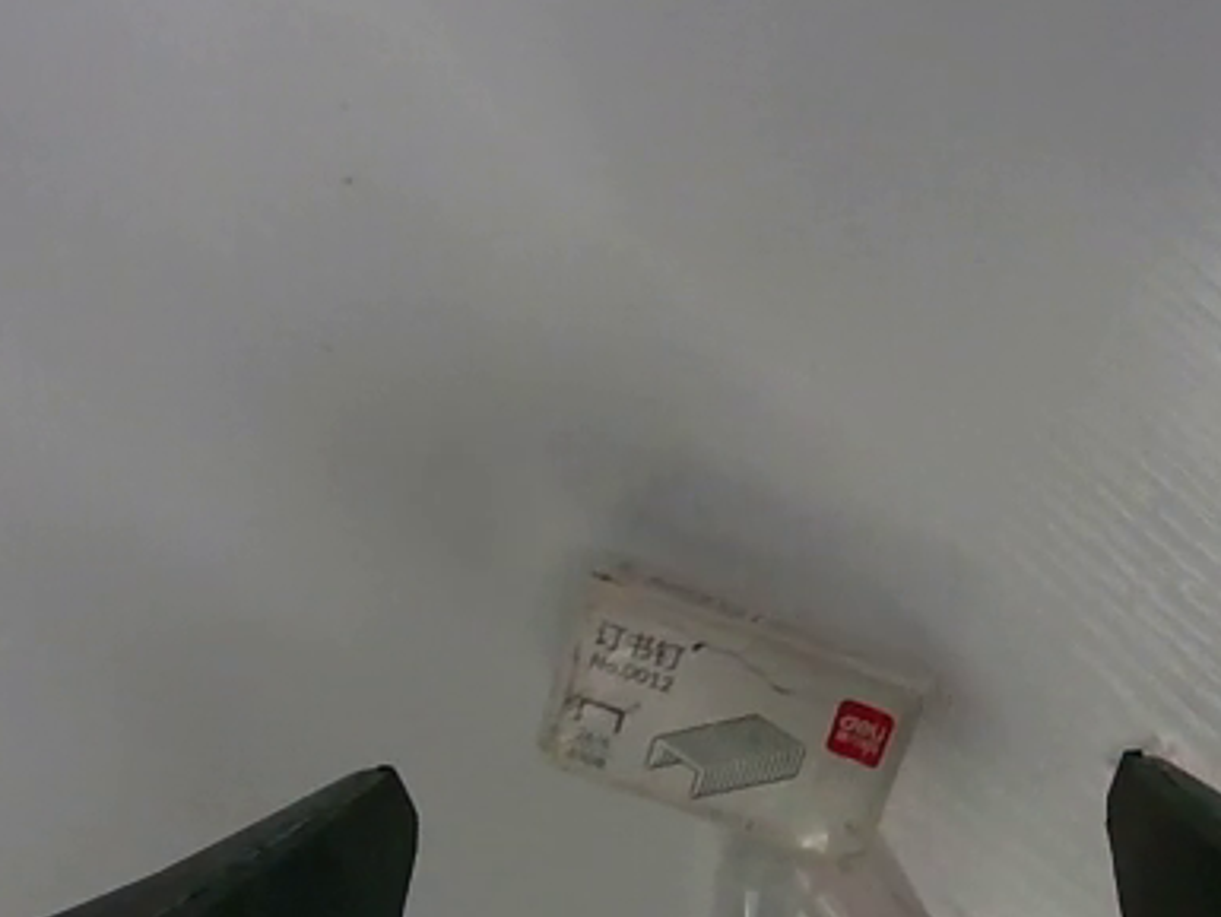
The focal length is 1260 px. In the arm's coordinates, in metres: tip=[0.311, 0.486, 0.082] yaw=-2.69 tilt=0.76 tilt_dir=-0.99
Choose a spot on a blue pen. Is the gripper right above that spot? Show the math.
Blue pen: pixel (756, 890)
Where the gripper would land: (794, 734)
Error right in the picture ≈ -0.009 m
Error up in the picture ≈ -0.029 m
Picture right, in the arm's axes = (cos(yaw), sin(yaw)) = (cos(-2.69), sin(-2.69)) = (-0.900, -0.436)
Picture up, in the arm's axes = (-sin(yaw), cos(yaw)) = (0.436, -0.900)
Move = error right × picture right + error up × picture up = -0.009 × (-0.900, -0.436) + (-0.029) × (0.436, -0.900) = (-0.005, 0.030) m
New position = tip + move = (0.311, 0.486) + (-0.005, 0.030) = (0.306, 0.516) m
Length of the move = √((-0.005)² + 0.030²) = 0.030 m
Lined up (within 0.02 m)? 0.030 ≥ 0.02, so no
